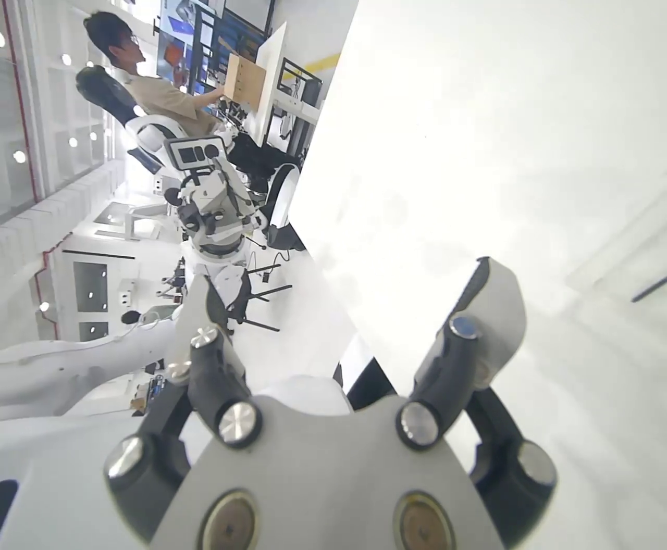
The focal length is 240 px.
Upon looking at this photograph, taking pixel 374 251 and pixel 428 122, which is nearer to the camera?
pixel 428 122

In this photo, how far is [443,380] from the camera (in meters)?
0.070

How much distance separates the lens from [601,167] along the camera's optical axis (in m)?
0.160

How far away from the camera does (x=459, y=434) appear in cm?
21.1

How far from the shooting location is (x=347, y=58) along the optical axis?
1.548ft

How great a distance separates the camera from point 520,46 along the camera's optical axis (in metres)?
0.208

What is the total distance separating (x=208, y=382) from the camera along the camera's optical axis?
0.225 ft

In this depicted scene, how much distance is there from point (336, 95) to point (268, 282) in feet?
8.270

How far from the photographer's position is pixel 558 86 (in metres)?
0.184

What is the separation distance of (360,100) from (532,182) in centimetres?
34.6

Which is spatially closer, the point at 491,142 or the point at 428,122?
the point at 491,142

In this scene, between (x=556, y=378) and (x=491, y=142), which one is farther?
(x=491, y=142)

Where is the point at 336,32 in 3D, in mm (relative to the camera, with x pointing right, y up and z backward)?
(-114, 1814, -1863)

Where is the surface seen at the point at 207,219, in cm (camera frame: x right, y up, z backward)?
(-15.5, 4.2, -25.1)

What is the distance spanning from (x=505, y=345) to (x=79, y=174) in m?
6.170

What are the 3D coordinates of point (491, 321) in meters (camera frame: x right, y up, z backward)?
(0.047, -0.021, -0.077)

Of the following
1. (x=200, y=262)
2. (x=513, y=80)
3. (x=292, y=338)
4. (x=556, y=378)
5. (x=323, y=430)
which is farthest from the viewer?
(x=292, y=338)

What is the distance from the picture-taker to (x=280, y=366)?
2334mm

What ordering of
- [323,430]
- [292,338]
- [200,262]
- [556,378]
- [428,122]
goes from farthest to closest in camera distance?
[292,338] → [200,262] → [428,122] → [556,378] → [323,430]

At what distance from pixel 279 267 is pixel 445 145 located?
2425 mm

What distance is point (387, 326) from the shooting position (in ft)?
1.035

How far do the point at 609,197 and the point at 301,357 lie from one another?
2078 mm

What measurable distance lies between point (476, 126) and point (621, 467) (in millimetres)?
281
